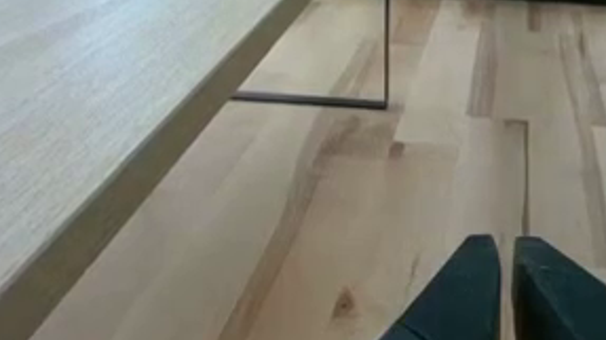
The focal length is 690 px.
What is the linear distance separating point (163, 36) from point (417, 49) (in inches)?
14.99

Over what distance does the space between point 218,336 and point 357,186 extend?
0.412ft

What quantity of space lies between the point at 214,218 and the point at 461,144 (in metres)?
0.16

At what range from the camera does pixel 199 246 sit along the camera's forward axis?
1.157 ft

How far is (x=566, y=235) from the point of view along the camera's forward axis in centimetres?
33.7

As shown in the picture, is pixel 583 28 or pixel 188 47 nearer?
pixel 188 47

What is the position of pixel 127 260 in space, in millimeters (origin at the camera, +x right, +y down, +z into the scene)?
(-80, 42, 348)

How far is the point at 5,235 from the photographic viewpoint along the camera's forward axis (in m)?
0.13

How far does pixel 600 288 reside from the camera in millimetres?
78

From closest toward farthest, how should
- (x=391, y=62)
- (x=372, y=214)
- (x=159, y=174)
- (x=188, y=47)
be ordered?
(x=159, y=174) < (x=188, y=47) < (x=372, y=214) < (x=391, y=62)

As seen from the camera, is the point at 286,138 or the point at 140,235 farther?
the point at 286,138

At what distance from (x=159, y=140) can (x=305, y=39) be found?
0.44 meters

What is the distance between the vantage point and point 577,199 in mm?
363

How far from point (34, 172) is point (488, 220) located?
254mm

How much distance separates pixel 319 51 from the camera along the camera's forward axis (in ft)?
1.85

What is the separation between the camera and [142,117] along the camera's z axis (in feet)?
0.53

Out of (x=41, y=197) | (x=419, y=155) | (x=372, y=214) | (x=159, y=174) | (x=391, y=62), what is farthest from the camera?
(x=391, y=62)

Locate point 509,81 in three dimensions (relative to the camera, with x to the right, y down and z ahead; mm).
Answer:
(157, -68, 501)

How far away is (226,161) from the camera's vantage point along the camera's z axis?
16.64 inches

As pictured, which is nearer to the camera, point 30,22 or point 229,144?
point 30,22

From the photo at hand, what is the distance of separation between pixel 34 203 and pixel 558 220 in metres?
0.28

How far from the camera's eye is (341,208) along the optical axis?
37.1 centimetres

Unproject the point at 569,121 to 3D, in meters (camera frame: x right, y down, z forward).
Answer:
(0.180, -0.033, 0.441)
